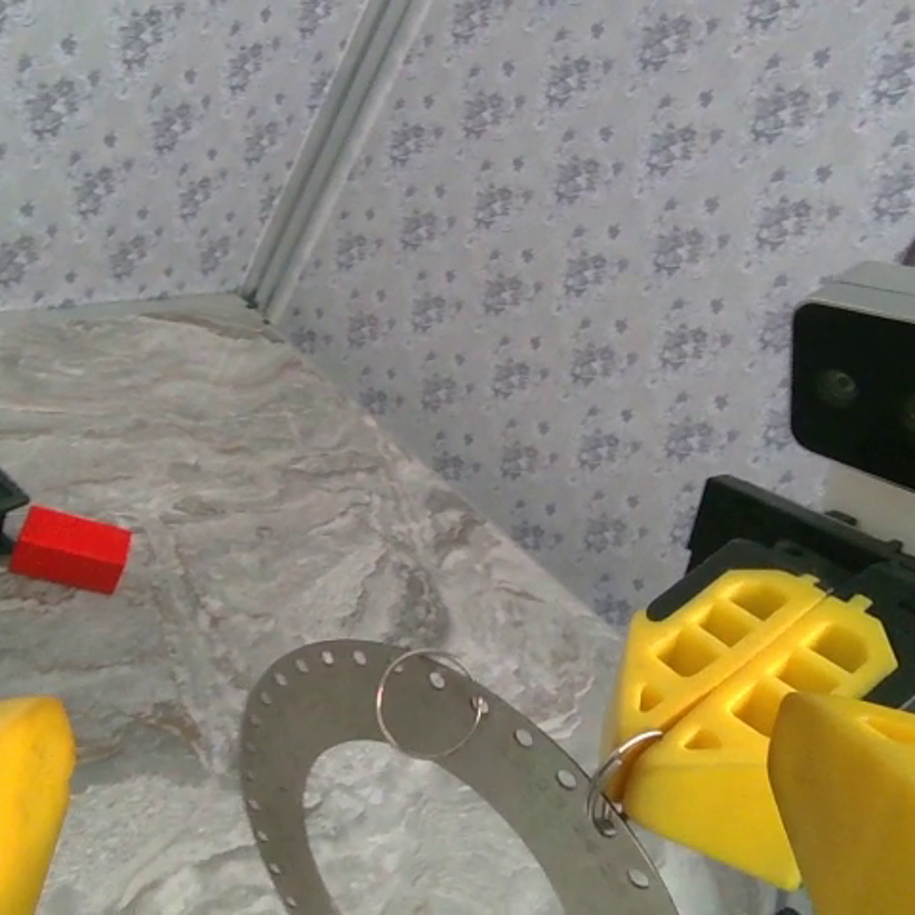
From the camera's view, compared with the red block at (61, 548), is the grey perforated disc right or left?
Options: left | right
right
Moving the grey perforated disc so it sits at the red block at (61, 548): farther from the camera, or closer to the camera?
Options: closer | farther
farther
